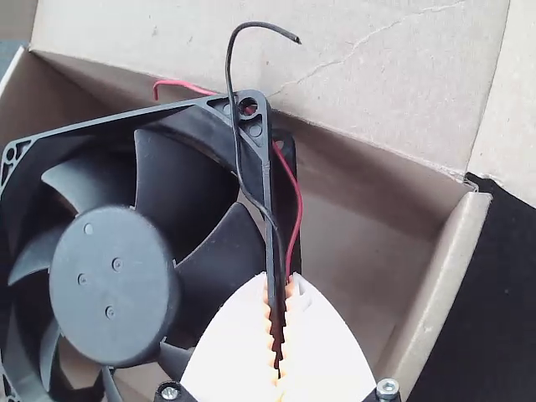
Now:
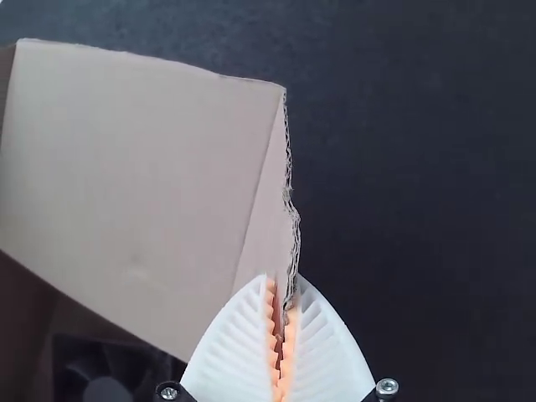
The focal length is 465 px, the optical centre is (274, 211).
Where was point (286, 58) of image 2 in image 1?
out of view
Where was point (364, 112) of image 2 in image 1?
out of view
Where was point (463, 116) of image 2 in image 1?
out of view
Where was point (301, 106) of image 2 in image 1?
out of view
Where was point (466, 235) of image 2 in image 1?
out of view
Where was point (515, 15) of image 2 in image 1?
out of view
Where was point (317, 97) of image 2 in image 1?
out of view
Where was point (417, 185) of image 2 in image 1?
out of view
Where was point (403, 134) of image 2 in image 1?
out of view
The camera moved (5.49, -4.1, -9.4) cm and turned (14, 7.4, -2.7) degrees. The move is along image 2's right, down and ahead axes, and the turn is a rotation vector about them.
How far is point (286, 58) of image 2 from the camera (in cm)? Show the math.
Same point in image 1: out of view, so can't triangulate
Depth by eye ≈ 35.9 cm
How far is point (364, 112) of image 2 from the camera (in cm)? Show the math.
Same point in image 1: out of view, so can't triangulate
Depth by eye ≈ 33.1 cm
